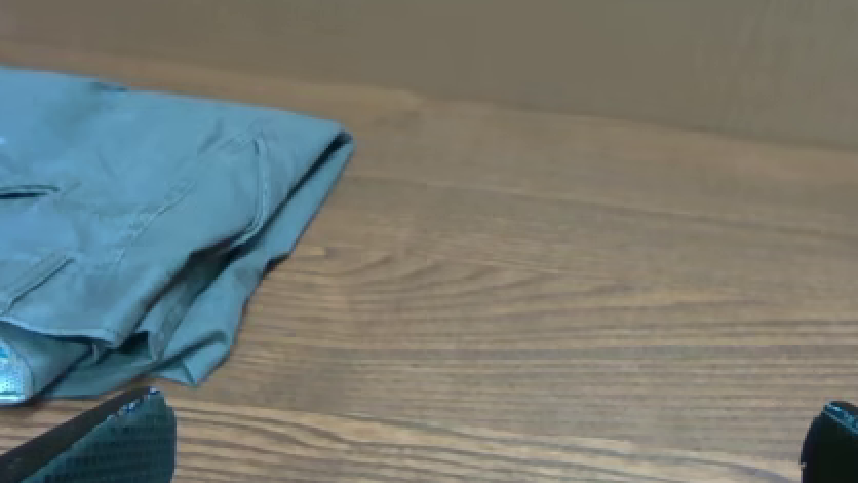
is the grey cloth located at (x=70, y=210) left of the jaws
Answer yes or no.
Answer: yes
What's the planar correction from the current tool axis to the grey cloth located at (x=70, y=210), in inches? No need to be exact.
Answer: left 8 inches; down 3 inches
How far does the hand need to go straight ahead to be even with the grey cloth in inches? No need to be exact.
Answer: approximately 9 inches
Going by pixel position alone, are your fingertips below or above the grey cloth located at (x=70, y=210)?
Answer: below
